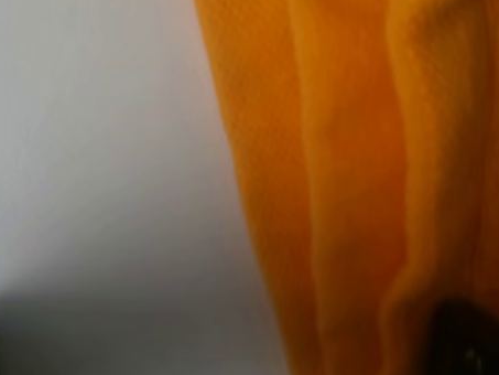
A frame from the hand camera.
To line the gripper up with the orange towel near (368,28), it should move 0.025 m right and 0.055 m up.
